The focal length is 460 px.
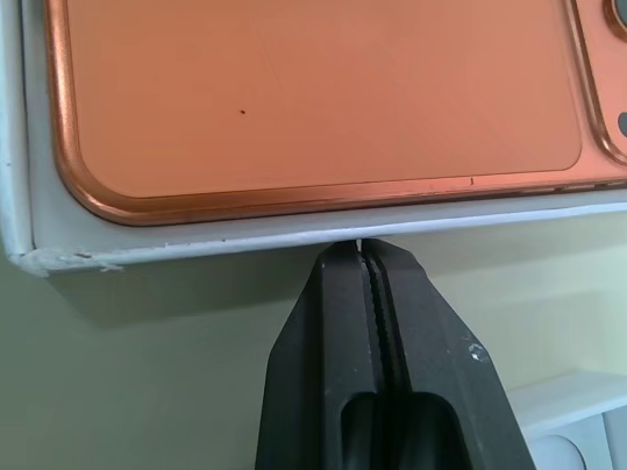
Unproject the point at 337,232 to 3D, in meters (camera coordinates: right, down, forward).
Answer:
(0.005, -0.001, 0.085)

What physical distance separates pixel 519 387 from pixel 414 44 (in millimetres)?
91

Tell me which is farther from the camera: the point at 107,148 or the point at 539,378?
the point at 539,378

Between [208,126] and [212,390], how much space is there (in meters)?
0.052

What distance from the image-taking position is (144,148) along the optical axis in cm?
7.5

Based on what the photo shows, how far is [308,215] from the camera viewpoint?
0.288 ft

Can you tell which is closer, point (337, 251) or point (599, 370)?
point (337, 251)

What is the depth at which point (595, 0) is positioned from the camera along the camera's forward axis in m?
0.120

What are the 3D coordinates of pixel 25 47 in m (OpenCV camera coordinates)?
(-0.047, -0.031, 0.074)

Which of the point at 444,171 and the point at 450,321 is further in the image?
the point at 444,171

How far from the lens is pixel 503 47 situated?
107 millimetres

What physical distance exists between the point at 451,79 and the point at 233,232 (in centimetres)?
5.8

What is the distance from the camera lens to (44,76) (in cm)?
7.5

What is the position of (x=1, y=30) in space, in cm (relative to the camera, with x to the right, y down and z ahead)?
(-4.9, -3.2, 7.1)

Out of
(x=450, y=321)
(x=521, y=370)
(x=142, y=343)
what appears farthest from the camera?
(x=521, y=370)

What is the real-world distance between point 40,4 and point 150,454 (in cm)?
8.3

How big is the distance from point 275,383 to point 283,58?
5.9cm

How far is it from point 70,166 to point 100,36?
0.023 metres

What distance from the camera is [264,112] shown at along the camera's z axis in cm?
8.4

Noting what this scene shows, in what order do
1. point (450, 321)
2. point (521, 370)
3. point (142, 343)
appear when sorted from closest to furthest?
point (450, 321), point (142, 343), point (521, 370)

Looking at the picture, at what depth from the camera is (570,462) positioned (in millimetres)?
122

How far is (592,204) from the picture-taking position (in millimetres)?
118

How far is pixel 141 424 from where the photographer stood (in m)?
0.089
